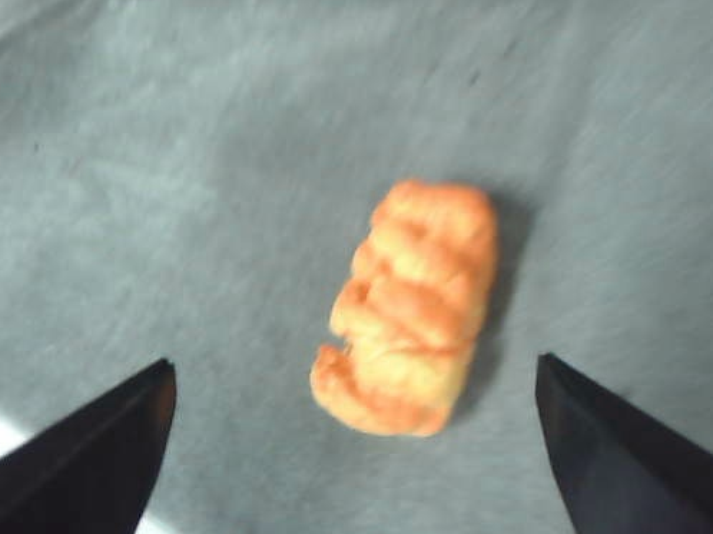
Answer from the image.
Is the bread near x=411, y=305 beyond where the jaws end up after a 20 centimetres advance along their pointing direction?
No
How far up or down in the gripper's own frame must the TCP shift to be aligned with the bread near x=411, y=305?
Down: 5.0 centimetres
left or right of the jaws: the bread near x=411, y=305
Right
